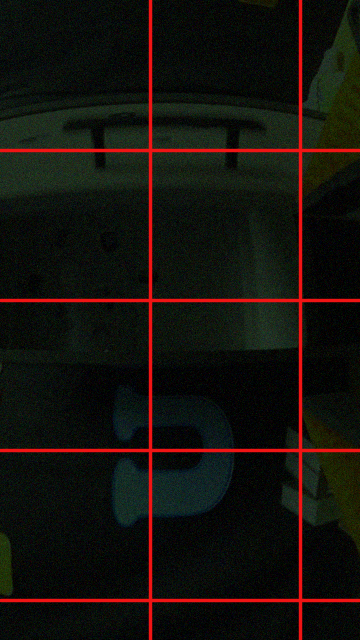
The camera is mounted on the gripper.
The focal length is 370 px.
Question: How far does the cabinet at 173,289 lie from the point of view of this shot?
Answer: 29.8 in

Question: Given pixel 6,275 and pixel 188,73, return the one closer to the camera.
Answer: pixel 6,275

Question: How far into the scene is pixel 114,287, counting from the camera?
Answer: 30.0 in

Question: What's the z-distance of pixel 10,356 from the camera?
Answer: 16.1 in

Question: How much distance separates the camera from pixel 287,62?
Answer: 40.7 in

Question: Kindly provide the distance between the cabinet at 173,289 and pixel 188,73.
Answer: 35.0 in

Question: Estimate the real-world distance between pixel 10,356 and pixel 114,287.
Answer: 15.0 in

